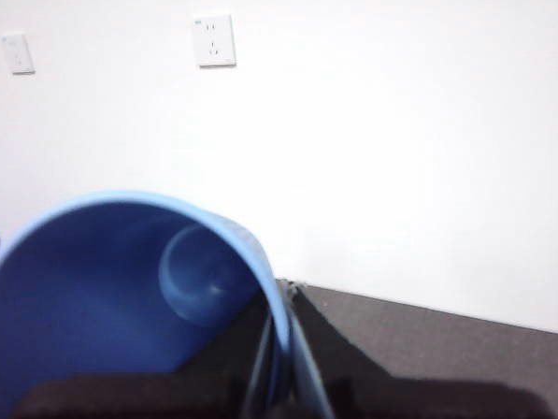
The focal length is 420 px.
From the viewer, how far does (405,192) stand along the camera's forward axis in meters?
0.76

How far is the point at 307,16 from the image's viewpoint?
0.69 meters

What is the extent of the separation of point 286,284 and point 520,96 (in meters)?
0.56

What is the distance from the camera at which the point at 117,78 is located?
0.87m

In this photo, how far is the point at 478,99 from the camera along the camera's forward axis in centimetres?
65.4

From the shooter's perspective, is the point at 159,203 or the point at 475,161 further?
the point at 475,161

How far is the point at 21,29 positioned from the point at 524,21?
0.95m

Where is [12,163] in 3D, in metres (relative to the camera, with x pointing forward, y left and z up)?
(1.099, 0.686, 0.119)

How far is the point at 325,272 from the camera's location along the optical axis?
0.91m

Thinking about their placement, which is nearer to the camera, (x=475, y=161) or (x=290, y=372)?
(x=290, y=372)

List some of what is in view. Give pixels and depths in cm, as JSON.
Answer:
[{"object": "deep-blue cup", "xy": [90, 300], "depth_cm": 14.9}]

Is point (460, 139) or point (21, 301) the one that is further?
point (460, 139)

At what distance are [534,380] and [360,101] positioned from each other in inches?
20.60

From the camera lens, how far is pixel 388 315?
820mm

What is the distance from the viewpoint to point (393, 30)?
25.78 inches

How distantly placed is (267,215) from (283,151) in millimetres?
156

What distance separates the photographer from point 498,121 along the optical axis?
65.6 centimetres

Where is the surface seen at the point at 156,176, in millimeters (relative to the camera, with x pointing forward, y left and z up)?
(958, 277, 75)
